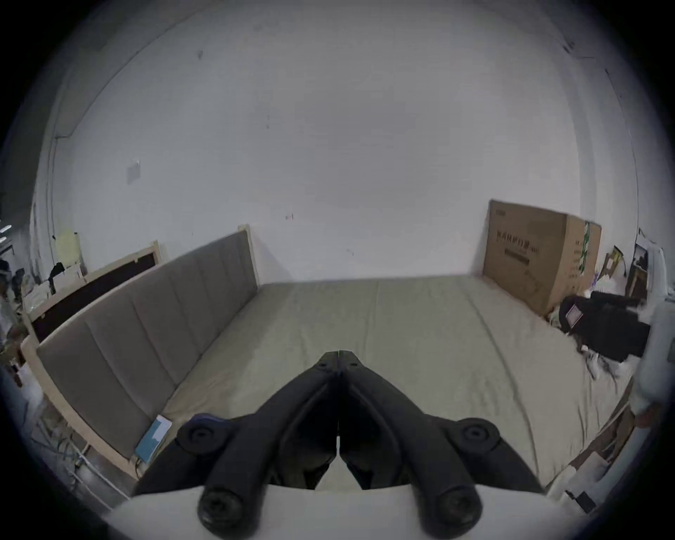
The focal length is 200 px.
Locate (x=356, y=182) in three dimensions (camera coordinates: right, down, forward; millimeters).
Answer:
(101, -474, 1003)

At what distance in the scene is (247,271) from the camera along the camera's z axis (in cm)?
102.8

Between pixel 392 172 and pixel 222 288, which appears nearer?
pixel 222 288

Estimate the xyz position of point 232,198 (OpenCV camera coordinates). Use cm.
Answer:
(-62.7, -43.7, 104.3)

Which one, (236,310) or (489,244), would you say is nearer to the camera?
(236,310)

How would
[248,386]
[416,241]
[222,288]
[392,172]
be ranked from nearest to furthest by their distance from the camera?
[248,386], [222,288], [392,172], [416,241]

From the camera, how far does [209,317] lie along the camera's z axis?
2.206 feet

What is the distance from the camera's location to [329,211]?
3.493 ft

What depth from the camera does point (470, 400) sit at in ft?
1.23

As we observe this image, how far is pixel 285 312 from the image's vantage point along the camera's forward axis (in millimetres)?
877

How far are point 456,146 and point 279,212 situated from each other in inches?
43.48

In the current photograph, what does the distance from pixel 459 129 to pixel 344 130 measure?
0.69 meters

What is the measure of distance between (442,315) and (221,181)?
1.38 metres

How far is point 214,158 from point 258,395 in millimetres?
1271

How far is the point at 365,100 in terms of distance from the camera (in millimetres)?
824

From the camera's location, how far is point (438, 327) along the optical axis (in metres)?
0.69

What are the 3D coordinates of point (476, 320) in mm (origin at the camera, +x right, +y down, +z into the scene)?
(574, 205, 688)

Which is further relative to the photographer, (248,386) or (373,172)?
(373,172)

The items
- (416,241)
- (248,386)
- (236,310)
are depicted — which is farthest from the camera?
(416,241)

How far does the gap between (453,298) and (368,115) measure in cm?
105.8

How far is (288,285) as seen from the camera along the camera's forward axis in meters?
1.17

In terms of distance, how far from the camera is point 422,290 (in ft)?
3.27

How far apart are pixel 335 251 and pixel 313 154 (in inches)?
21.89
